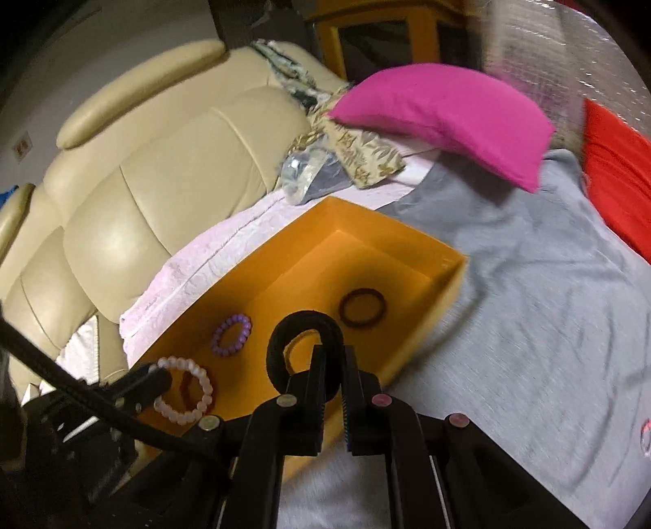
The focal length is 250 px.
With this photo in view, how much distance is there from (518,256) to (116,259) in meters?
0.680

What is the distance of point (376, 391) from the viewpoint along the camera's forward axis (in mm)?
93

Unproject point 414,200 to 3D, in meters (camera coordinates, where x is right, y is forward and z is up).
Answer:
(0.140, 0.380, 0.143)

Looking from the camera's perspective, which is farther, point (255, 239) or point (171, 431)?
point (255, 239)

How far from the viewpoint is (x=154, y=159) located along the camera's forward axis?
35.8 centimetres

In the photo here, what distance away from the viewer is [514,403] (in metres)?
0.176

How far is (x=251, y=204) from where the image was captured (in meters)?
0.483

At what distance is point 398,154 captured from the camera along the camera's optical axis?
412 millimetres

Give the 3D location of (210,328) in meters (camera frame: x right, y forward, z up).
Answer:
(-0.150, 0.286, -0.052)

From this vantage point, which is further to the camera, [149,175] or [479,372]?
[149,175]

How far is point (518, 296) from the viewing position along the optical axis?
0.781 ft

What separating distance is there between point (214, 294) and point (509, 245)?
40.0 centimetres

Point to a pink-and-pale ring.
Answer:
[644, 438]

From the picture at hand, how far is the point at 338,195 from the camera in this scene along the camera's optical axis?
46.7 centimetres

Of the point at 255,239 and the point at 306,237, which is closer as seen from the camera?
the point at 306,237

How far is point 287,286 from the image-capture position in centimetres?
31.7

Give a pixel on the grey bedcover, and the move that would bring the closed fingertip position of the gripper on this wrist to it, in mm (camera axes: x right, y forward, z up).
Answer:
(529, 285), offset (253, 114, 39)

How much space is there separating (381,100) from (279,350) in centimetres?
41.5

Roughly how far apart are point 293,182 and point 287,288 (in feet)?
0.778
